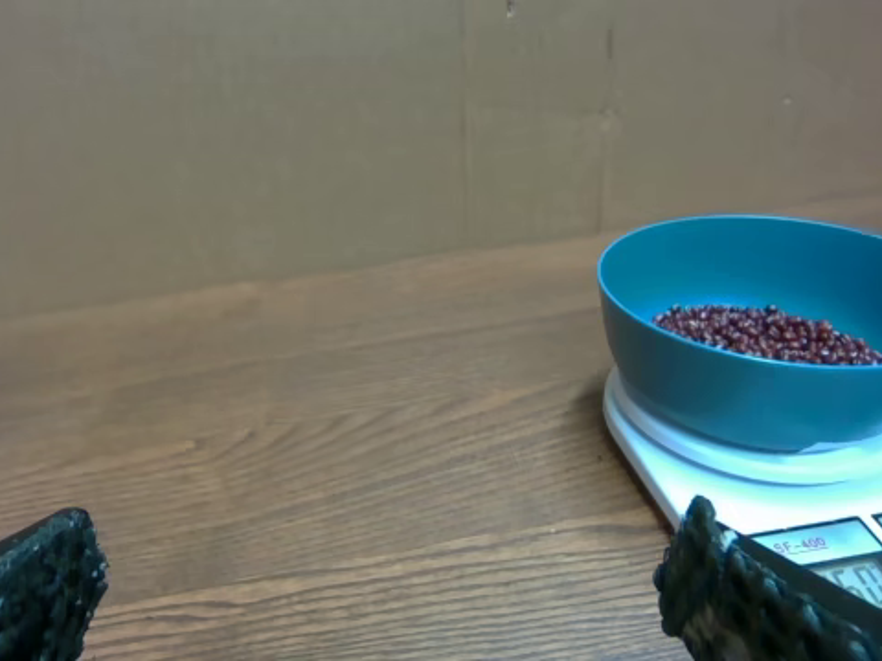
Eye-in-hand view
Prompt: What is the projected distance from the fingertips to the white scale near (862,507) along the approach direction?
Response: 5.4 inches forward.

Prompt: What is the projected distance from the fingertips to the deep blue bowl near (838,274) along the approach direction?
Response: 9.9 inches forward.

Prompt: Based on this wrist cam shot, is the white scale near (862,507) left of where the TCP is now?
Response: No

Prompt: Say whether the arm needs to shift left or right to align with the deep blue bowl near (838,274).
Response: right

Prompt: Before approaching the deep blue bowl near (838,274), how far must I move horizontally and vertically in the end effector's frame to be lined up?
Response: 10.2 inches right, 1.9 inches down.

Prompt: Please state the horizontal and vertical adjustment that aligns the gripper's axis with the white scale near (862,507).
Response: 8.5 inches right, 4.7 inches down.

